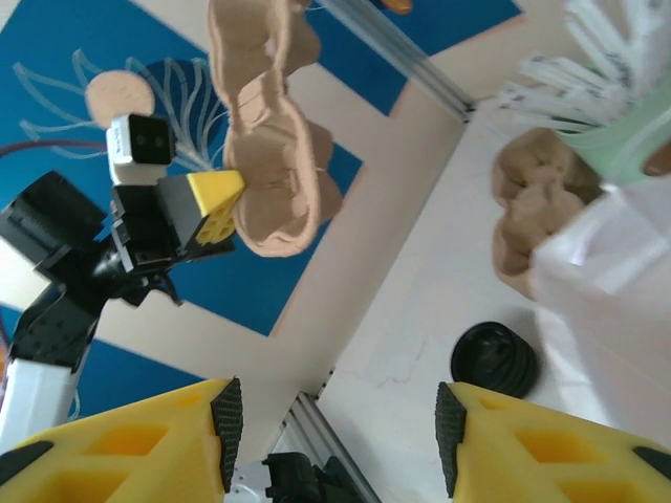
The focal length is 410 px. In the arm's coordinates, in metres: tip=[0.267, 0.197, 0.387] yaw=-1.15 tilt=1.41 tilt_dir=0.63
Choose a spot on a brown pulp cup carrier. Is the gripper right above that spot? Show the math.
Brown pulp cup carrier: at (262, 136)
Going straight down, the gripper lands: right of the image
Gap right in the image: about -0.073 m
Gap up in the image: about 0.230 m
Image right, in the arm's axes = (cos(yaw), sin(yaw)) = (cos(-1.15), sin(-1.15)) = (0.408, -0.913)
Image up, in the arm's axes = (-sin(yaw), cos(yaw)) = (0.913, 0.408)
Move = gap right * image right + gap up * image up = -0.073 * (0.408, -0.913) + 0.230 * (0.913, 0.408) = (0.180, 0.160) m
New position = tip + move = (0.267, 0.197) + (0.180, 0.160) = (0.447, 0.357) m
Distance to move = sqrt(0.180^2 + 0.160^2) = 0.241 m
Lined up (within 0.02 m)? 0.241 >= 0.02, so no
